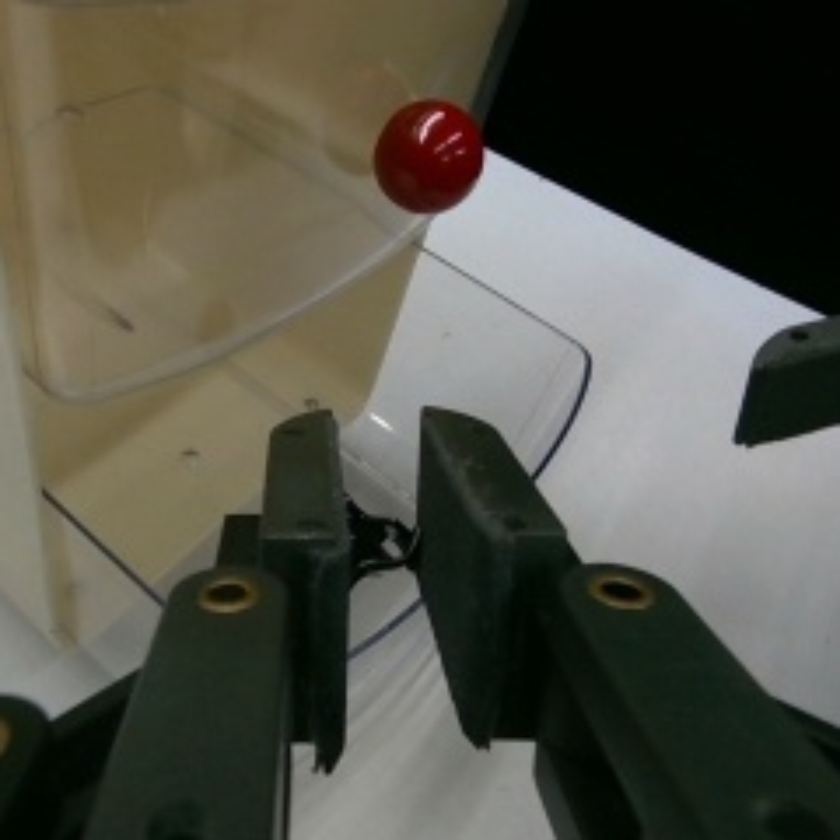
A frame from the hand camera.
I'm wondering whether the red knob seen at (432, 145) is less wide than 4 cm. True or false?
true
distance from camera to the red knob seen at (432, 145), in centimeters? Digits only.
11.4
